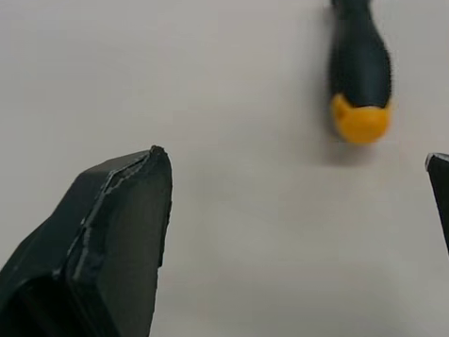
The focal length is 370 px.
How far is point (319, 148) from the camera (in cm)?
15.5
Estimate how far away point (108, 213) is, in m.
0.06
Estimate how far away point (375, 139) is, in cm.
14.8
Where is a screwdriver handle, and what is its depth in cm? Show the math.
Location: (359, 62)
Opposite edges: (329, 56), (390, 56)
Span in pixels = 390 − 329 = 61 px
Physical span ≈ 2.7 cm
Distance = focal length × physical span ÷ span in pixels = 370 × 2.7 ÷ 61 = 16.4 cm
